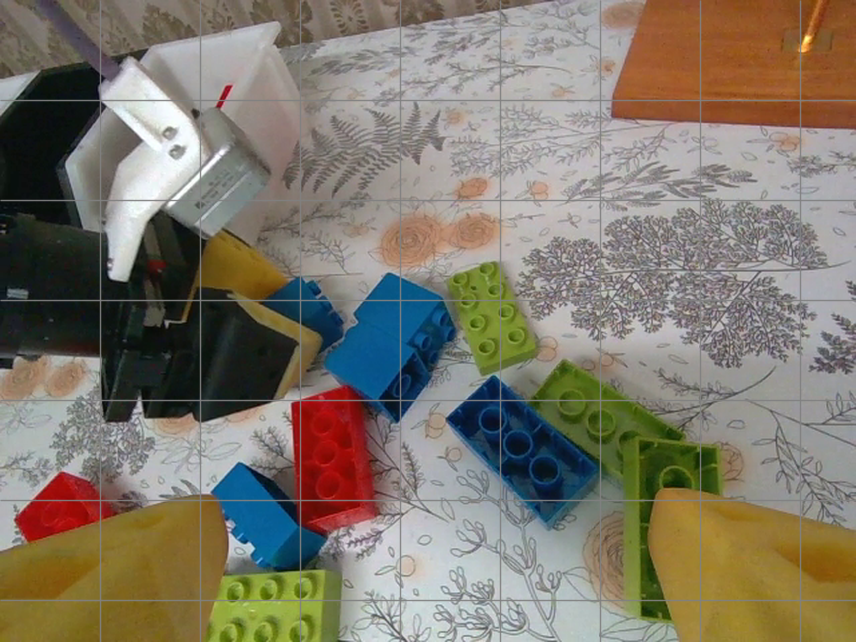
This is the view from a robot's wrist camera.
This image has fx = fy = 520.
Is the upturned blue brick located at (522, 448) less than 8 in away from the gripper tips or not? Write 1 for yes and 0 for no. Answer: 1
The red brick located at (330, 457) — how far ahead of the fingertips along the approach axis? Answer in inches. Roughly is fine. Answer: 5 in
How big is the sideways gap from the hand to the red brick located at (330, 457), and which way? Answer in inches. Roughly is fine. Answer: 2 in to the left
